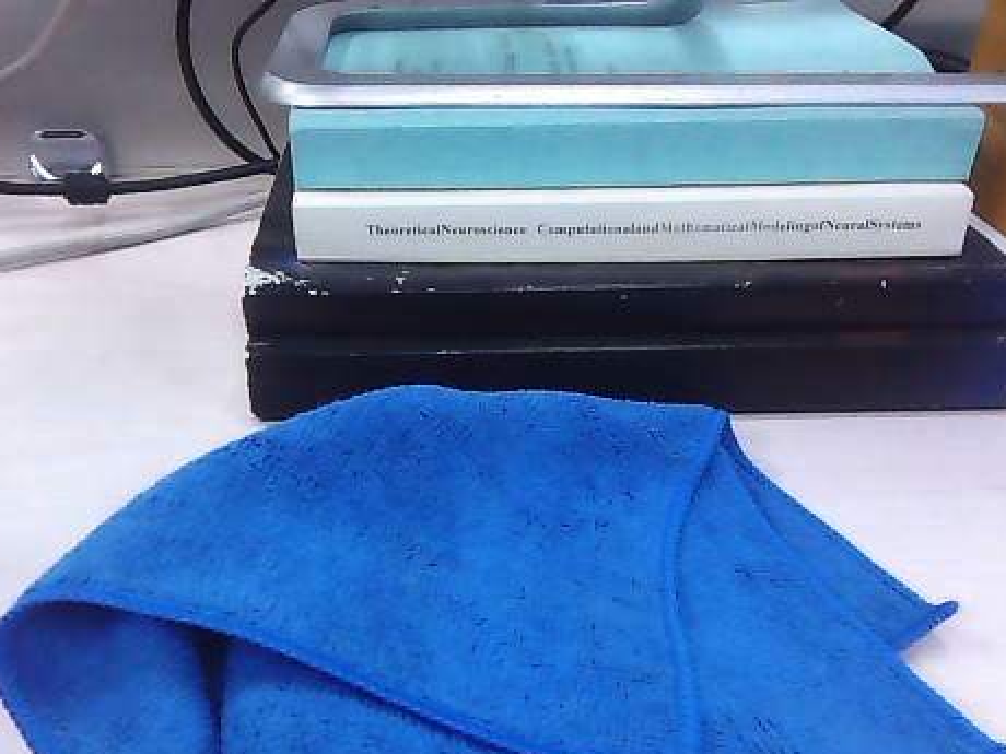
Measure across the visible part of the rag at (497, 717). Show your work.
True size ≈ 21.8 cm
Edges: (12, 717), (965, 717)
Size in pixels = 965 - 12 = 953 px
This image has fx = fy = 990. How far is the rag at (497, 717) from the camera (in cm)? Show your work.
Depth = focal length × true size / size in pixels = 990 × 21.8 / 953 = 22.6 cm
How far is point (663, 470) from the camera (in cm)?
32.4
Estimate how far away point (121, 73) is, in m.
0.557
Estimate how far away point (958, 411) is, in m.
0.384
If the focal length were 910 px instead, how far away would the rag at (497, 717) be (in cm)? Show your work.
Depth = focal length × true size / size in pixels = 910 × 21.8 / 953 = 20.8 cm
